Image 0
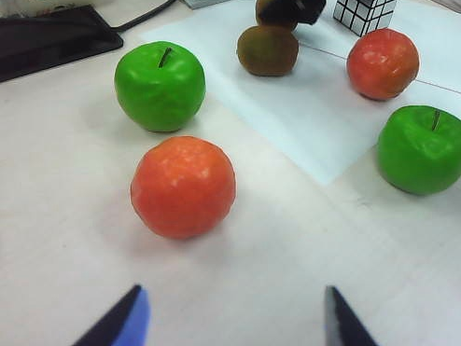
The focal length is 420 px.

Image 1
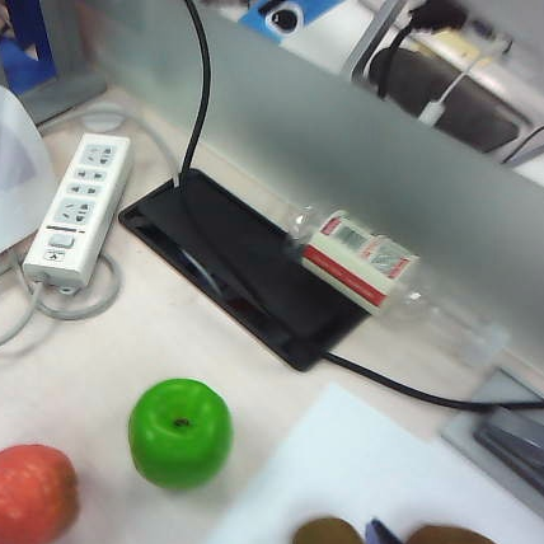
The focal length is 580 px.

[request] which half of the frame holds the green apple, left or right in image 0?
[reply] left
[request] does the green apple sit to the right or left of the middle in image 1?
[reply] left
